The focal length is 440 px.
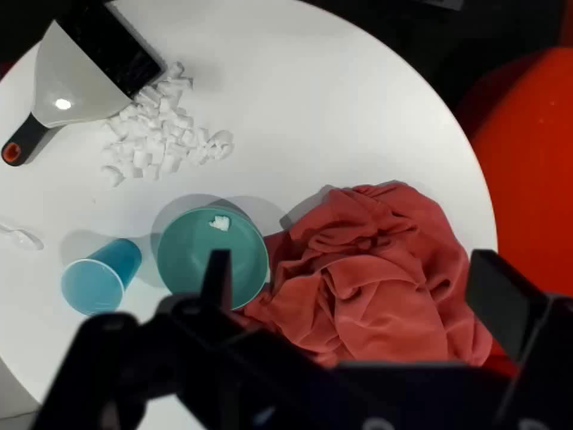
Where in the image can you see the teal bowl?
(202, 245)

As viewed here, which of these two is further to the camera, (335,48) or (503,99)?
(503,99)

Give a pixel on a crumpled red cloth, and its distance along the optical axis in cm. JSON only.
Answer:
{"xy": [376, 262], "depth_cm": 61.3}

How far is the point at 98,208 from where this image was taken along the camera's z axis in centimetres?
71.4

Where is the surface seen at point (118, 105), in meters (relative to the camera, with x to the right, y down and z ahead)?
(-0.248, -0.162, 0.635)

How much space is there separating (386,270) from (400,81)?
267mm

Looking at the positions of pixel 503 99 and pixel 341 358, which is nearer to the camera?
pixel 341 358

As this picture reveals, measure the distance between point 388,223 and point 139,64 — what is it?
42.0cm

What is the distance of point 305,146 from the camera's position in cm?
66.1

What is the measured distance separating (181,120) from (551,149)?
30.83 inches

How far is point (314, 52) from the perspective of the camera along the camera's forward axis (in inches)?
24.29

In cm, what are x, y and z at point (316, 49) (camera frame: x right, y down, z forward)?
(4.1, -23.1, 61.6)

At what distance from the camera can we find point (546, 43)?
1.355 meters

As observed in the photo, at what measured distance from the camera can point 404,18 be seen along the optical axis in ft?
4.478

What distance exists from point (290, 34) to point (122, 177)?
33.9cm

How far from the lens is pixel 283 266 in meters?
0.677

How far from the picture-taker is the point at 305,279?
650 mm

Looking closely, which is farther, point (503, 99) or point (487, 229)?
point (503, 99)

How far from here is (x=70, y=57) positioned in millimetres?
606
